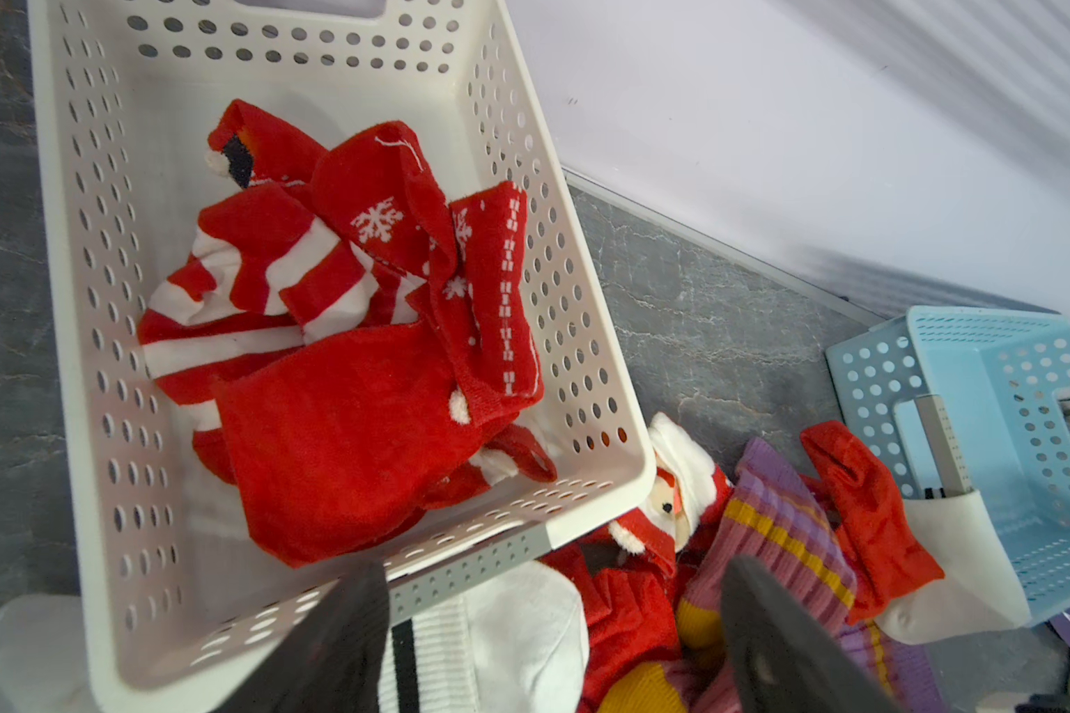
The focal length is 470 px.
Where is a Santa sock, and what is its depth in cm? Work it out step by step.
Position in the image: (895, 566)
Opposite edges: (853, 434), (896, 597)
Apparent span = sqrt((896 - 853)^2 + (597 - 434)^2) = 169 px
Actual span ≈ 10.6 cm
Distance from the camera = focal length * actual span / apparent span = 470 * 10.6 / 169 = 29.5 cm
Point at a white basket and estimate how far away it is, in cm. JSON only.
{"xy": [194, 604], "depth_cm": 19.7}
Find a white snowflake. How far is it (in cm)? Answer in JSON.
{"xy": [375, 224], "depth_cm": 21.6}
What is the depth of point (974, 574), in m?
0.310
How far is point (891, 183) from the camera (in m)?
0.369
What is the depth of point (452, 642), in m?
0.216
